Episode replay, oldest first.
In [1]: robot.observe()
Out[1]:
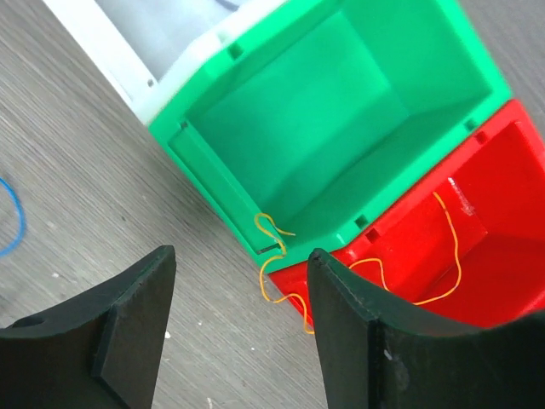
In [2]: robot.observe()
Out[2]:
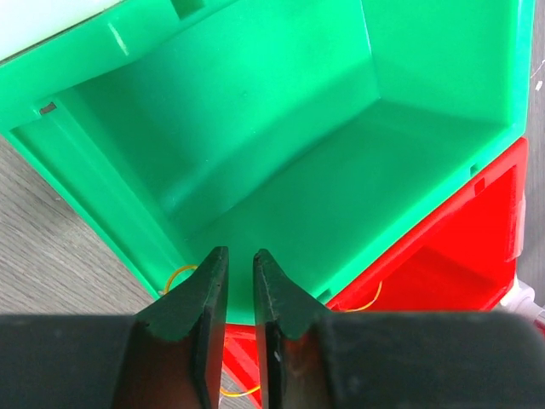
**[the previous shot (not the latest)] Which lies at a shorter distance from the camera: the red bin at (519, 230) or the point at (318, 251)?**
The point at (318, 251) is in front.

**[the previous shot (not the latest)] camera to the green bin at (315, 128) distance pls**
It's about 11.0in away.

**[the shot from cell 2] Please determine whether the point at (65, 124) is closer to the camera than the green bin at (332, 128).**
Yes

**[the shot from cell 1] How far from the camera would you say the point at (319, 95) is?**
Roughly 11.0in from the viewpoint.

